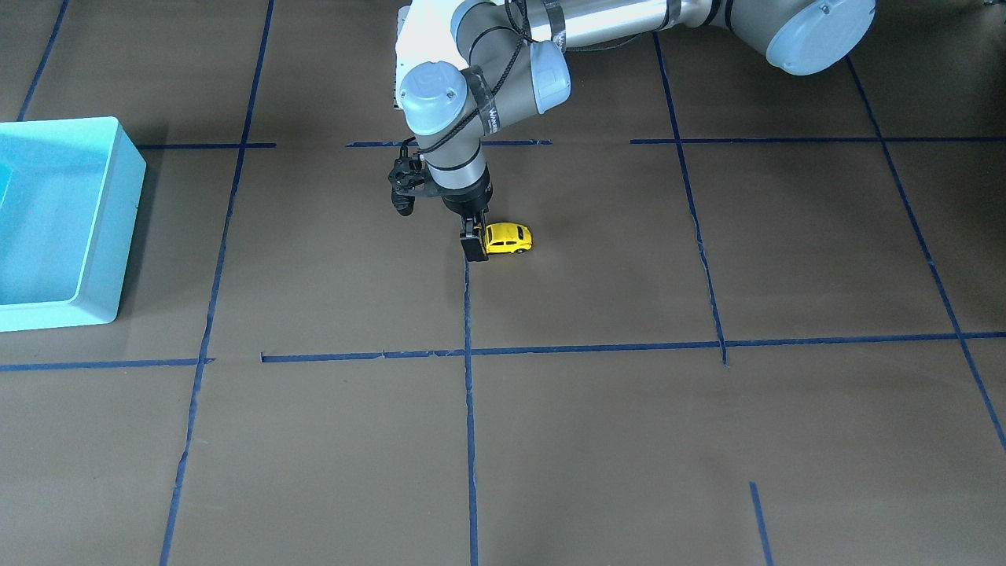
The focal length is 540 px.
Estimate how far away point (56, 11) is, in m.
1.07
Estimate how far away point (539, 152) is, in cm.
99.3
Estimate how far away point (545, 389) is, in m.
0.82
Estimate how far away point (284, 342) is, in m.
0.83
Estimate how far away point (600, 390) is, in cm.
81.6
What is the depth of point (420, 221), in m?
0.93
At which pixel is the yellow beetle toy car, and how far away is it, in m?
(499, 237), 0.873 m
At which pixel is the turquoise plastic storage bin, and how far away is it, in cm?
(71, 189), 91.7 cm
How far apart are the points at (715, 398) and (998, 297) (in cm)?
55.0
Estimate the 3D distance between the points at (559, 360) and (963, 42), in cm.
117.1
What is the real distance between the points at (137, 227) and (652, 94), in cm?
95.1
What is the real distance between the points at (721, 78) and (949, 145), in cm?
45.3
